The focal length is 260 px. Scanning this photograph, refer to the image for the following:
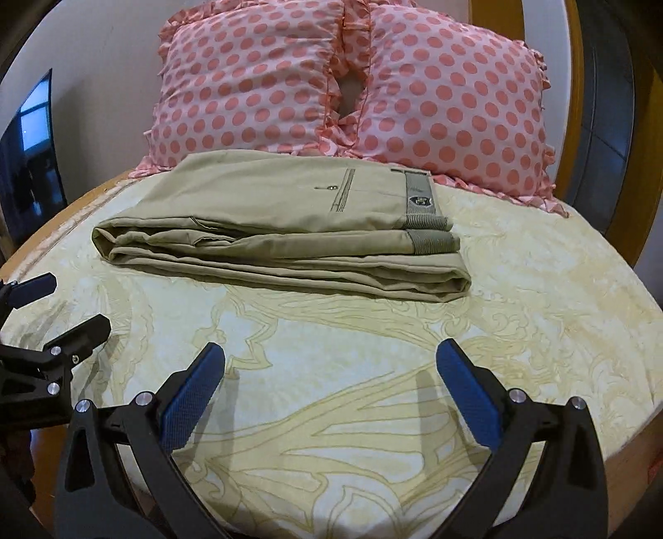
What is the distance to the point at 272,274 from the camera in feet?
0.546

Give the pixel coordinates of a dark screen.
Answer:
[29, 154]

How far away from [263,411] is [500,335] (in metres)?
0.139

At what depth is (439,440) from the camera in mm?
87

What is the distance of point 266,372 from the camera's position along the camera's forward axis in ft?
0.379

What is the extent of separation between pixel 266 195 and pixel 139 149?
0.672 m

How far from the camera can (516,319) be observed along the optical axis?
139mm

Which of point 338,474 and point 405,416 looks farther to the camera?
point 405,416

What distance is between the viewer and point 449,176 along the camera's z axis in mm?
388

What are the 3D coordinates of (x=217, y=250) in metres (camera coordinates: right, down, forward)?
(-0.079, -0.014, 0.165)

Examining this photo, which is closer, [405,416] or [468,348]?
[405,416]

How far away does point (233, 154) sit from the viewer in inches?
12.28

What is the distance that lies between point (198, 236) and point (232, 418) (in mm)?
124

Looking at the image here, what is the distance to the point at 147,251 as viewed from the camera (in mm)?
169

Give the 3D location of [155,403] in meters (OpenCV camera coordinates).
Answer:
(-0.057, 0.043, 0.060)

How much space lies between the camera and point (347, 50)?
378 mm

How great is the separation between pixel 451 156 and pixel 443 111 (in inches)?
3.11

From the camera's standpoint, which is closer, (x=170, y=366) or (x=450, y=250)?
(x=170, y=366)
